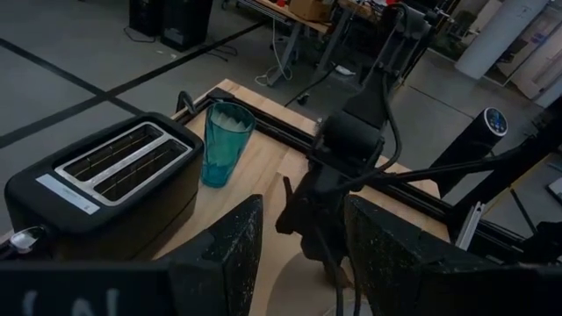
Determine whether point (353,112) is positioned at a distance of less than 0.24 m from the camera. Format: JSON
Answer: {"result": false}
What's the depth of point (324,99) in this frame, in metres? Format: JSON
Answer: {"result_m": 3.10}
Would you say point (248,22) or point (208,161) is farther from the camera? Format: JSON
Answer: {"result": "point (248,22)"}
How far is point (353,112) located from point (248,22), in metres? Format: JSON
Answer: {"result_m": 4.29}
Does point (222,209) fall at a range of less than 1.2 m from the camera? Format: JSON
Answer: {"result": true}
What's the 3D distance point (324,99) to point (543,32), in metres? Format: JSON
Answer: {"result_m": 4.37}
